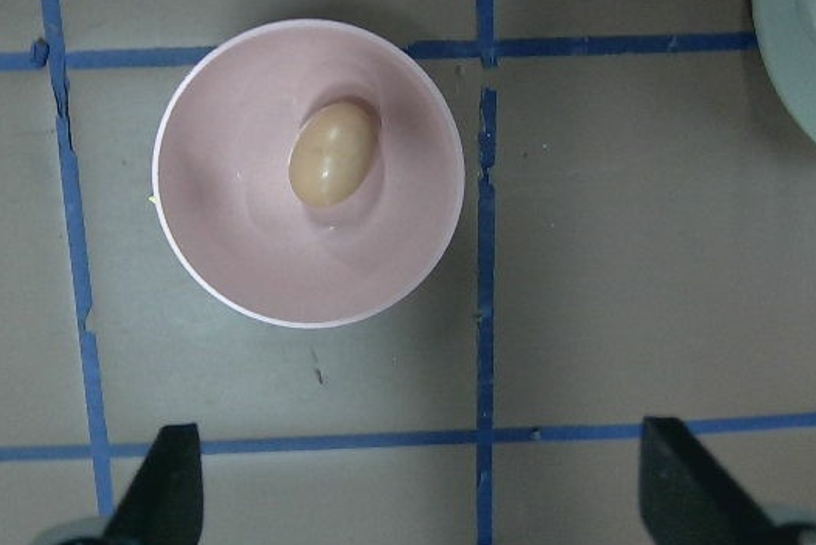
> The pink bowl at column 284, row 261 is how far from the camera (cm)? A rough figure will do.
39 centimeters
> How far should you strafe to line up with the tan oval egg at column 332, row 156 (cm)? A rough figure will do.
Left 3 centimeters
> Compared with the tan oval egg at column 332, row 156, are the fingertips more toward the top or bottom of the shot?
Bottom
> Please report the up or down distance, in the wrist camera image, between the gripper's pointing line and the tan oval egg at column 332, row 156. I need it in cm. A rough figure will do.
Up 5 centimeters
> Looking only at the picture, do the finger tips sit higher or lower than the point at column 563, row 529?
Higher
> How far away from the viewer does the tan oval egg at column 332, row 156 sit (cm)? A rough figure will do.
38 centimeters
